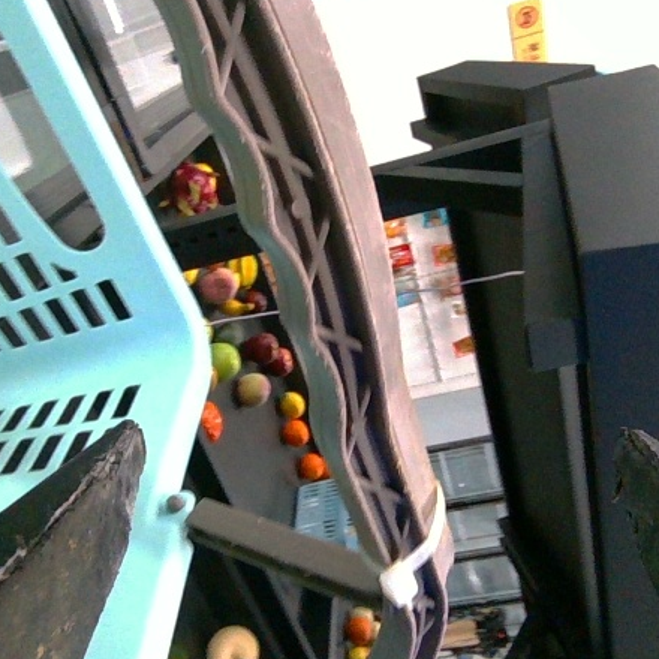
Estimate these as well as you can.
Prompt: How much do the fingers need to go left or right to get in line with the teal basket near (x=35, y=342)? A rough figure will do.
Response: The horizontal offset in the image from the tool tip to the teal basket near (x=35, y=342) is 17 cm to the left.

Prompt: With 30 cm more along my pointing direction, would I still be short of the teal basket near (x=35, y=342)?
Response: Nope

